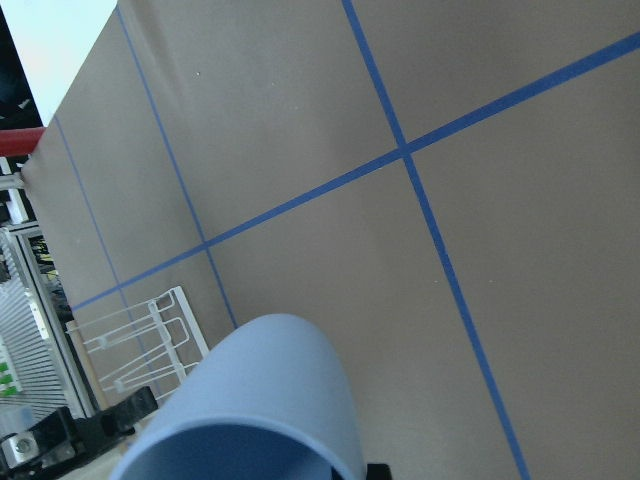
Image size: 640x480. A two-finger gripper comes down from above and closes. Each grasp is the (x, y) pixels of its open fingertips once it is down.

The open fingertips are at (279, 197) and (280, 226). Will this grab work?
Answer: Yes

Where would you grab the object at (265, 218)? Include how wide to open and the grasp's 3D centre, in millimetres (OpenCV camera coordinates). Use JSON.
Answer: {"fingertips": [[273, 199], [281, 225]], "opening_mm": 34, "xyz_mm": [-55, -34, 596]}

